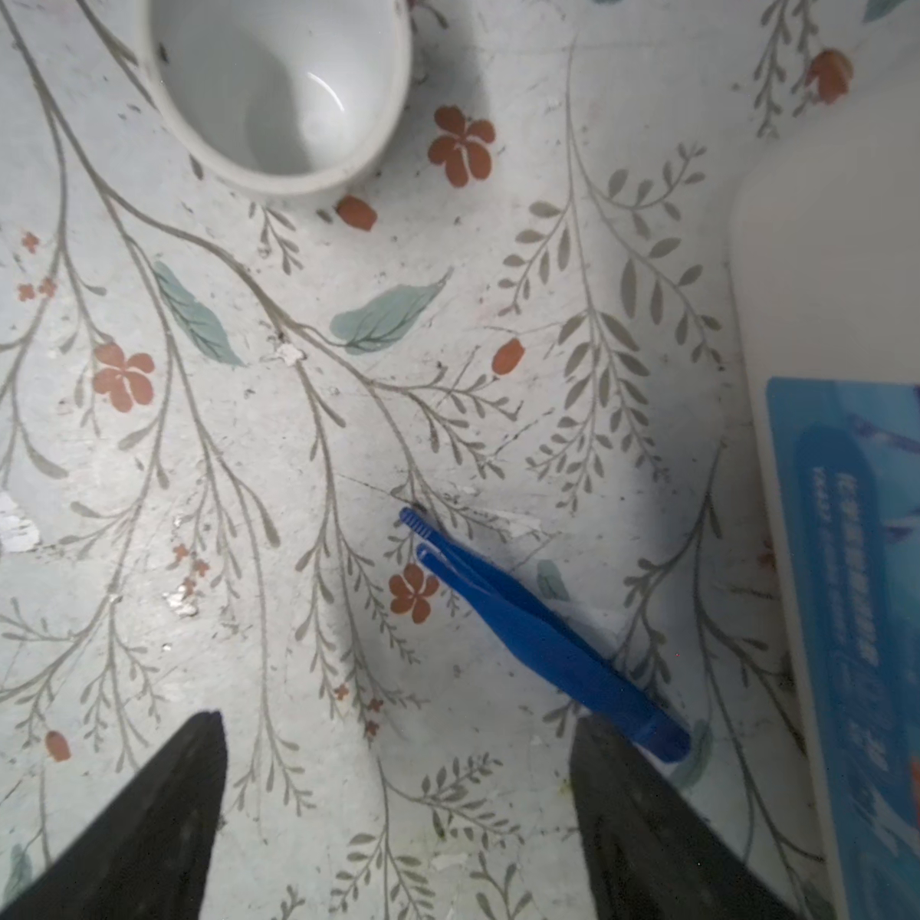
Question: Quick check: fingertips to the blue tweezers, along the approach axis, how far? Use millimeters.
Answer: 31 mm more.

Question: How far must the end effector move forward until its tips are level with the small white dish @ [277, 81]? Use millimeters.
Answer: Around 78 mm forward.

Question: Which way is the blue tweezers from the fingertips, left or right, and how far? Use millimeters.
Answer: My estimate is 32 mm right.

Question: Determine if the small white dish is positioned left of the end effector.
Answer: yes

